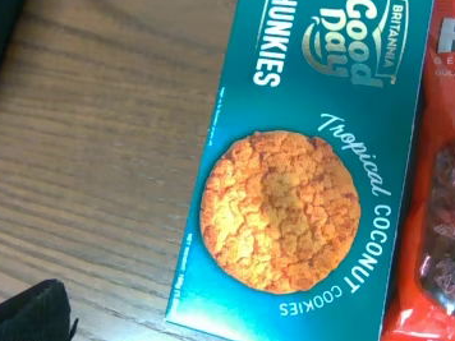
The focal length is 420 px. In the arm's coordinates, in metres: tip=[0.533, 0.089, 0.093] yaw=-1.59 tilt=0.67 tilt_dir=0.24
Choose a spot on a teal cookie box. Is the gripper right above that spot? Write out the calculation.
Teal cookie box: pixel (321, 78)
Where the gripper would land: (296, 288)
Offset right in the image ≈ 0.011 m
Offset up in the image ≈ 0.079 m
Image right, in the arm's axes = (cos(yaw), sin(yaw)) = (cos(-1.59), sin(-1.59)) = (-0.019, -1.000)
Image up, in the arm's axes = (-sin(yaw), cos(yaw)) = (1.000, -0.019)
Move = offset right · image right + offset up · image up = 0.011 · (-0.019, -1.000) + 0.079 · (1.000, -0.019) = (0.079, -0.013) m
Goal = tip + move = (0.533, 0.089) + (0.079, -0.013) = (0.612, 0.076) m
Distance to move = √(0.079² + (-0.013)²) = 0.080 m
Lined up (within 0.02 m)? 0.080 ≥ 0.02, so no
